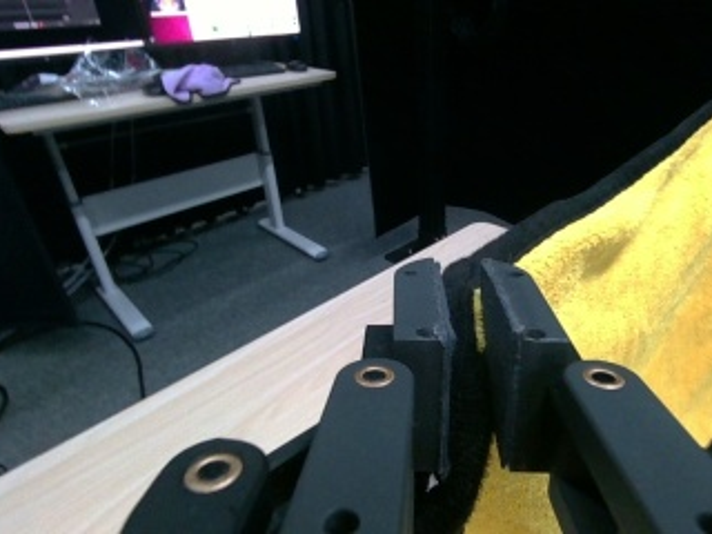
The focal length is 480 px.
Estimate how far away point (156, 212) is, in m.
2.02
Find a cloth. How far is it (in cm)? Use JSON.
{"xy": [192, 81], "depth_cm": 168.2}
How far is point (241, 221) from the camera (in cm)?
257.6
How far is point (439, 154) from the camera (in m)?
1.38
